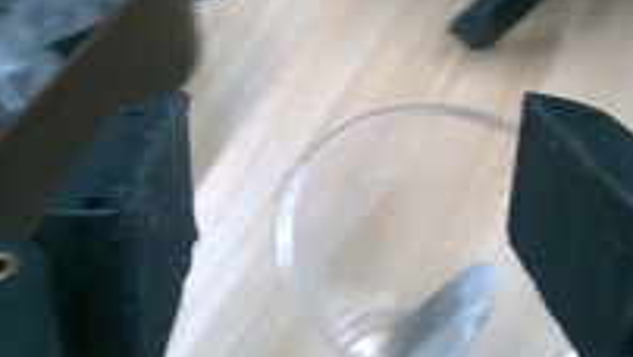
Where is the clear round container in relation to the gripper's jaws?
Between the two jaws
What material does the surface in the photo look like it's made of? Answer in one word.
Wood
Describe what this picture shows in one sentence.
A blurry close-up from between two dark gripper jaws shows a clear round container with a shiny grey object at its lower edge, on a pale wood-grain surface.
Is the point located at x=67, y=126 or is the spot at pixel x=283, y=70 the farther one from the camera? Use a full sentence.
From the camera's viewpoint, the farther of the point located at x=67, y=126 and the spot at pixel x=283, y=70 is the spot at pixel x=283, y=70.
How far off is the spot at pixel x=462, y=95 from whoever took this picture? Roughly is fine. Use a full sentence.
The estimated depth of the spot at pixel x=462, y=95 from the camera is 29 cm.
